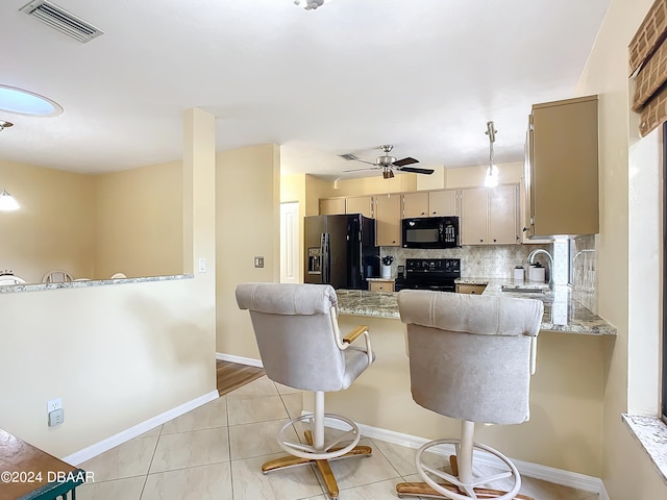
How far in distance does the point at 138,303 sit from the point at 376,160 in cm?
315

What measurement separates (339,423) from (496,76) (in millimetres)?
2643

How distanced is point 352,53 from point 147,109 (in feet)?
6.22

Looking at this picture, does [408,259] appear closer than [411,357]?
No

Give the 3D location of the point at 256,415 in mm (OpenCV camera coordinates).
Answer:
(-587, 1267, 2625)

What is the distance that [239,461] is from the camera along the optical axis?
2.00 metres

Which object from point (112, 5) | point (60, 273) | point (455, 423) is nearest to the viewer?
point (112, 5)

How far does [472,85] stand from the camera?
251cm

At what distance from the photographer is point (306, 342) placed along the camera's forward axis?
1.60m

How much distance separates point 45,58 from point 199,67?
916 millimetres

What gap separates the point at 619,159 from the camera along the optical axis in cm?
145

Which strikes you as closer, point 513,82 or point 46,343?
point 46,343

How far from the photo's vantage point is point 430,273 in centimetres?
504

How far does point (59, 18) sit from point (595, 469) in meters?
3.54

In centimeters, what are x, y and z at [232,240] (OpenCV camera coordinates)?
(-118, -12, 402)

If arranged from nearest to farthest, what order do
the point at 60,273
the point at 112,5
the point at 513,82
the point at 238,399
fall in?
the point at 112,5
the point at 513,82
the point at 238,399
the point at 60,273

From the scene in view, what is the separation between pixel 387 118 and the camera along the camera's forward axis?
10.3 feet

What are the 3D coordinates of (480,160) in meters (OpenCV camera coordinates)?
(1.97, -1.19, 4.57)

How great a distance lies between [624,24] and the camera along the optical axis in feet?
4.71

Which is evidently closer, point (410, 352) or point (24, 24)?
point (410, 352)

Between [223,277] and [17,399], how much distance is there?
2.32 meters

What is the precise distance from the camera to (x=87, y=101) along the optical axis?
108 inches

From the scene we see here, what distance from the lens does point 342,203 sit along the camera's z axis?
5.41 metres
